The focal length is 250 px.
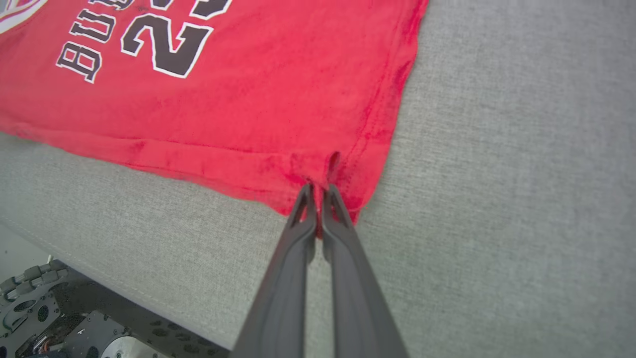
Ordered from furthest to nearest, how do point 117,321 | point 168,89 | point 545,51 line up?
1. point 117,321
2. point 168,89
3. point 545,51

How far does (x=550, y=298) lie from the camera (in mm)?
113

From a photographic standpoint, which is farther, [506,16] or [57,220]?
[57,220]

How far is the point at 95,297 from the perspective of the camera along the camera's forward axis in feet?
1.275

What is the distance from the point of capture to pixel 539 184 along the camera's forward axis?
0.123m

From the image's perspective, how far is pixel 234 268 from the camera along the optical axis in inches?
5.73

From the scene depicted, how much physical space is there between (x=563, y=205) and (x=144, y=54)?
0.292 metres

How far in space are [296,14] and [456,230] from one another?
171mm

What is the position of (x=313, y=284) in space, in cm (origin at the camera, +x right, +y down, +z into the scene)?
(-0.2, 5.9, 13.2)

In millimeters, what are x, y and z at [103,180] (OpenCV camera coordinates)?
(-157, 3, 175)

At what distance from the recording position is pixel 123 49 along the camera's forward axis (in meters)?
0.193

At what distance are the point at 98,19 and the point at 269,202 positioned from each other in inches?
9.51

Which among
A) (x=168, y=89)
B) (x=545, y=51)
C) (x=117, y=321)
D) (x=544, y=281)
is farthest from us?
(x=117, y=321)

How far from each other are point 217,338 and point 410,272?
0.118 metres

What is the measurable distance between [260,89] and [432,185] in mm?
121

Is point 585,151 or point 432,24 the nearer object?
point 585,151

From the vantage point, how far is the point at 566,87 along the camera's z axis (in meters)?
0.132

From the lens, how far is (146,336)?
1.170ft

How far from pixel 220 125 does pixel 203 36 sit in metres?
0.077

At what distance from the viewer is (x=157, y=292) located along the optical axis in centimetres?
15.4

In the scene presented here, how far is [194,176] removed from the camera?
0.505 ft

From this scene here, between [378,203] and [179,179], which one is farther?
[179,179]

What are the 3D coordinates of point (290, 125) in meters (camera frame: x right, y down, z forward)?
(-0.016, -0.031, 0.149)
